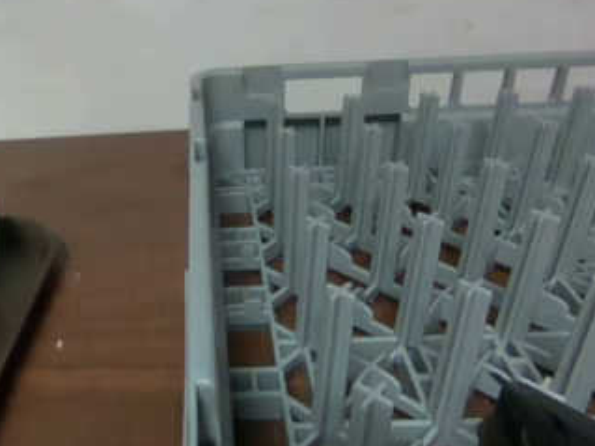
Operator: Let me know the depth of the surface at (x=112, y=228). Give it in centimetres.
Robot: 44.2 cm
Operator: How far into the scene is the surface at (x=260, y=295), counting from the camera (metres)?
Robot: 0.379 m
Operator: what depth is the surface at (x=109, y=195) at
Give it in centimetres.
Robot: 48.8 cm
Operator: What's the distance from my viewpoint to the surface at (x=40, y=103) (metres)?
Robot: 0.570 m
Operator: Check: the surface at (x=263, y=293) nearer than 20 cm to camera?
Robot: No
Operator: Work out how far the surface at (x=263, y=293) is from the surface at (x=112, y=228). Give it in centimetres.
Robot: 14.0 cm
